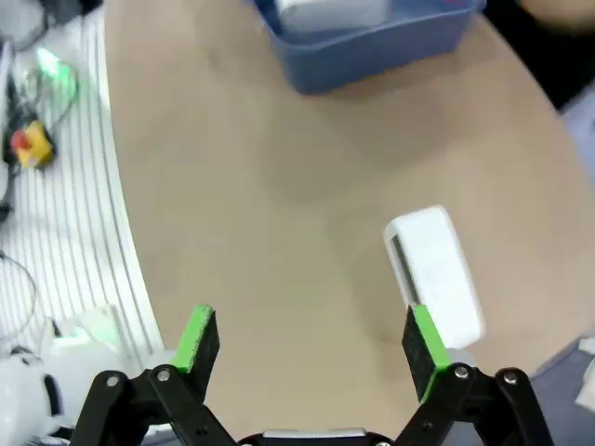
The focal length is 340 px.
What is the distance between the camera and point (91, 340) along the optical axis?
1.630ft

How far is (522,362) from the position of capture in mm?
315

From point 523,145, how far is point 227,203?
0.39m

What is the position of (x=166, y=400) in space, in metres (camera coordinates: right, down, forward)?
(-0.038, 0.049, 0.083)

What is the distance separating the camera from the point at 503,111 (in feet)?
1.24

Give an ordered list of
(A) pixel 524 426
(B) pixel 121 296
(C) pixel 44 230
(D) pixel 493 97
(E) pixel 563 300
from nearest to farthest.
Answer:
(A) pixel 524 426 < (E) pixel 563 300 < (D) pixel 493 97 < (B) pixel 121 296 < (C) pixel 44 230

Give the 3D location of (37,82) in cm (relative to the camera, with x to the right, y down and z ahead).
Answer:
(-74.5, -42.2, 68.6)

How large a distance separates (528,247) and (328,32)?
0.38 metres

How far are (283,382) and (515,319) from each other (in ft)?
0.91

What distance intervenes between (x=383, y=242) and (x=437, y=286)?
0.10m

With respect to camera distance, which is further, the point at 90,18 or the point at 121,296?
the point at 90,18

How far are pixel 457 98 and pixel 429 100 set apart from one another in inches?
1.71

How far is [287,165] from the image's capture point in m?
0.39

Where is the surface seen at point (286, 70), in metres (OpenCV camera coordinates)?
(-0.013, -0.188, 0.367)

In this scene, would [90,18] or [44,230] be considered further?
[90,18]

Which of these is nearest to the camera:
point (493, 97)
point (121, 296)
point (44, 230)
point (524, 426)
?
point (524, 426)

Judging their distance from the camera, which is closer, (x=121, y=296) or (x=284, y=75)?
(x=284, y=75)

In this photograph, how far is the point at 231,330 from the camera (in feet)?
1.18

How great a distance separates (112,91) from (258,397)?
1.613ft

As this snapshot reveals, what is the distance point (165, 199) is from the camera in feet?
1.30

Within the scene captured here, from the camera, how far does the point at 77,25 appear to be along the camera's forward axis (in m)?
0.76

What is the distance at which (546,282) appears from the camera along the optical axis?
13.00 inches

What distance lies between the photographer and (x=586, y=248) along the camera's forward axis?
1.087ft
